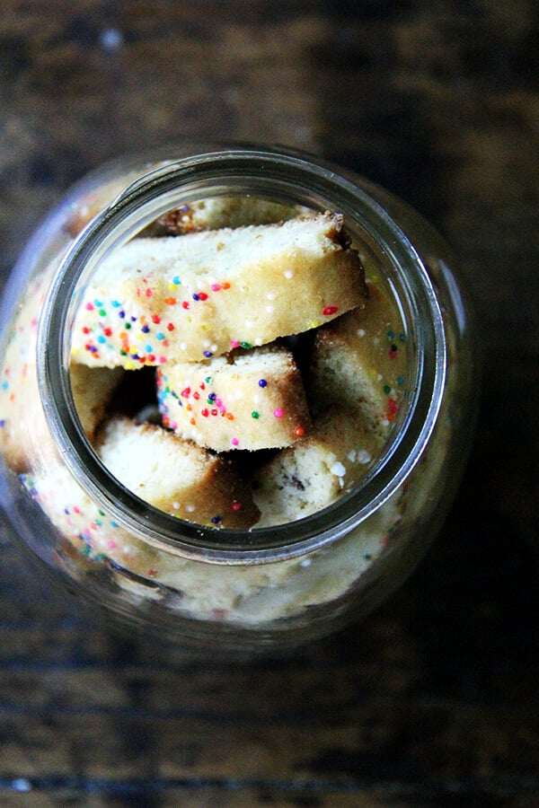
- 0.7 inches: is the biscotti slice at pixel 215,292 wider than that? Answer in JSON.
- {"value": true}
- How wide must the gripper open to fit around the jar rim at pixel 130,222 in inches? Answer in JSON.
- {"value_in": 4}
